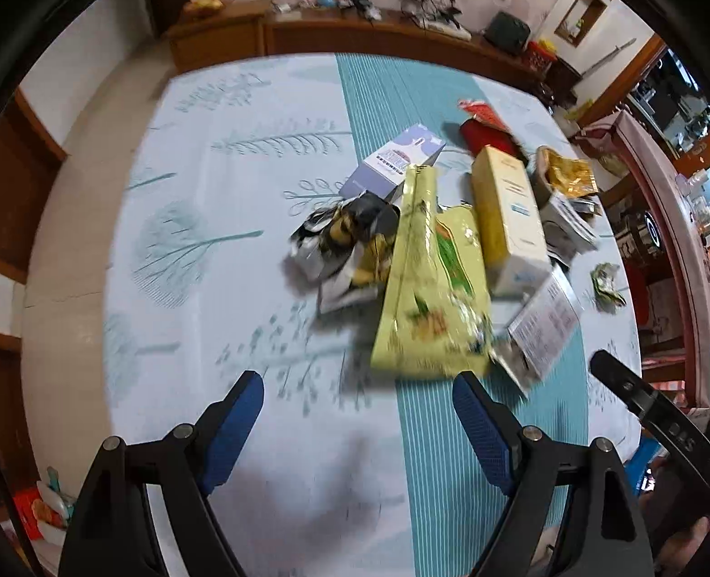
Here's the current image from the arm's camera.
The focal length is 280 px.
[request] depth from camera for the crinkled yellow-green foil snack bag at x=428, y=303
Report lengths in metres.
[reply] 0.159
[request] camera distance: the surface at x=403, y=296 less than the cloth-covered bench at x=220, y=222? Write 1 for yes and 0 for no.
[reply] 1
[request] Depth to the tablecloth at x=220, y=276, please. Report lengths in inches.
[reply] 7.7
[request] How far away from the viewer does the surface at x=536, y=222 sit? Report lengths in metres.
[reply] 0.205
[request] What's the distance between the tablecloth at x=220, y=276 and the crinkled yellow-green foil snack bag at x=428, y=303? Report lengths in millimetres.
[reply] 150
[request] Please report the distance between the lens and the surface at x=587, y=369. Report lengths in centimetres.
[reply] 22.0
